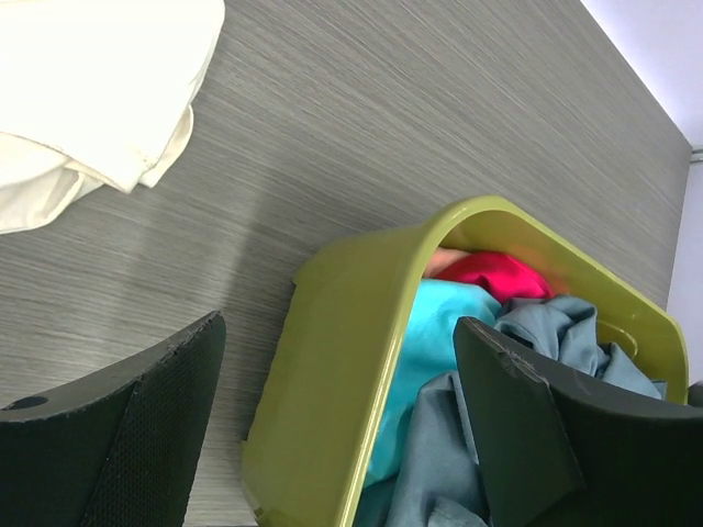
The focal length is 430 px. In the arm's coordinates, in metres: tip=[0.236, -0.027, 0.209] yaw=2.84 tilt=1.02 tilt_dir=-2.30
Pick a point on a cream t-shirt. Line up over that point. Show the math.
Cream t-shirt: pixel (89, 89)
Spot straight below the gripper: (193, 294)
Gap right in the image ≈ -0.069 m
Gap up in the image ≈ 0.111 m
Image right, in the arm's axes = (cos(yaw), sin(yaw)) = (cos(2.84), sin(2.84)) = (-0.955, 0.297)
Image up, in the arm's axes = (-sin(yaw), cos(yaw)) = (-0.297, -0.955)
Move = gap right * image right + gap up * image up = -0.069 * (-0.955, 0.297) + 0.111 * (-0.297, -0.955) = (0.033, -0.126) m
Goal = tip + move = (0.236, -0.027) + (0.033, -0.126) = (0.269, -0.153) m
Distance to move = sqrt(0.033^2 + (-0.126)^2) = 0.130 m
Lined up to begin with (within 0.02 m)? 0.130 >= 0.02, so no
